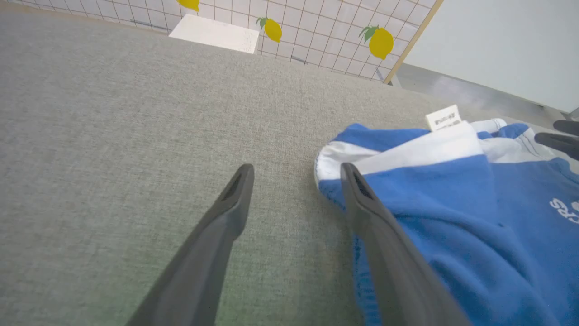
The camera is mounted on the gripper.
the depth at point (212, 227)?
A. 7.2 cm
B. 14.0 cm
A.
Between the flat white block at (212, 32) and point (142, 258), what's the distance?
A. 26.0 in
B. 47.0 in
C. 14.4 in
A.
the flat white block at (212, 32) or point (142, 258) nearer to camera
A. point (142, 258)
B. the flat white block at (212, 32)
A.
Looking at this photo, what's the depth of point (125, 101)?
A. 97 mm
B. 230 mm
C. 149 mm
C.
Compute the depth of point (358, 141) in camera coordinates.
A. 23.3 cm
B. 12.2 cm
B.
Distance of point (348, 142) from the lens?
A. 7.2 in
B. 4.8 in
B.
